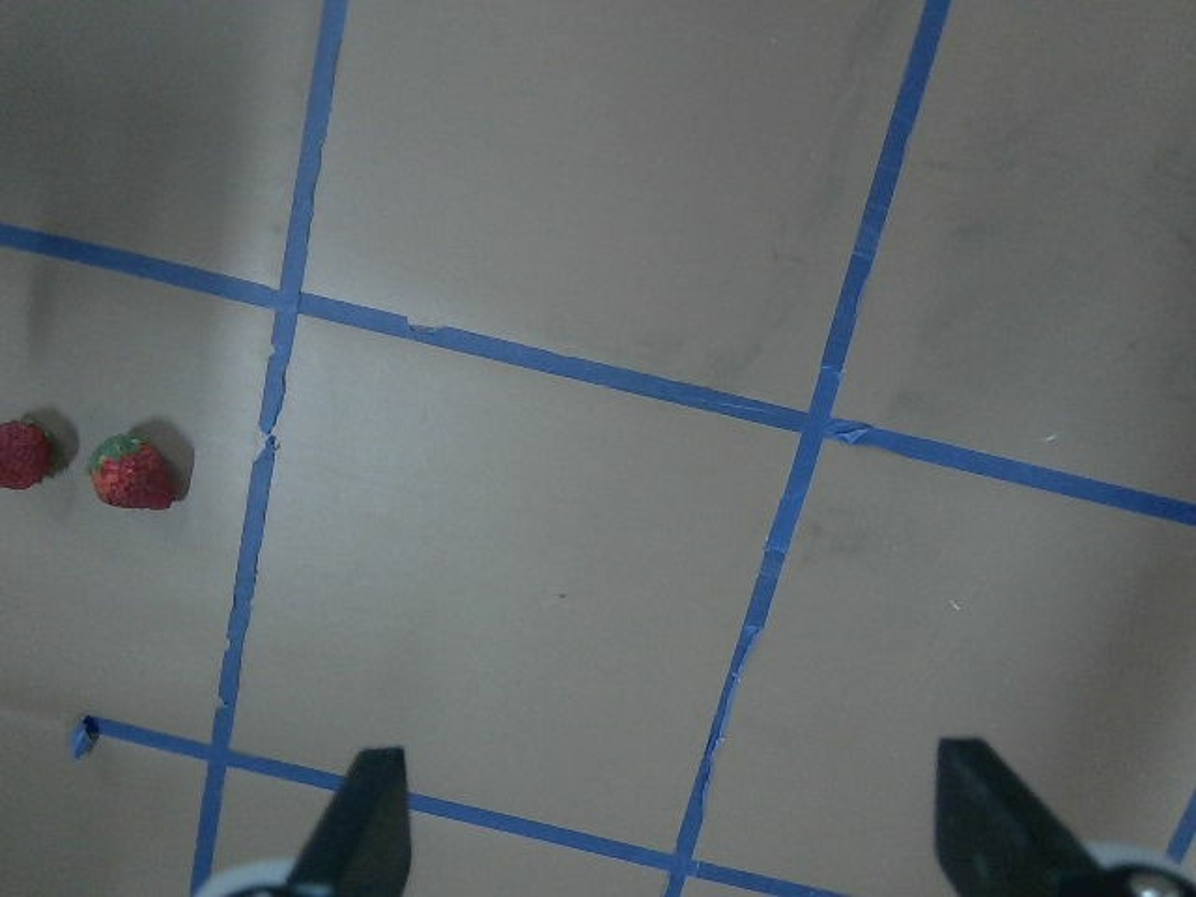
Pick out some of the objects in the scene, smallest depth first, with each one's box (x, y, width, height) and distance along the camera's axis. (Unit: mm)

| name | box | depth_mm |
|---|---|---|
| red strawberry | [88, 434, 90, 76] | 382 |
| red strawberry | [0, 419, 54, 71] | 389 |

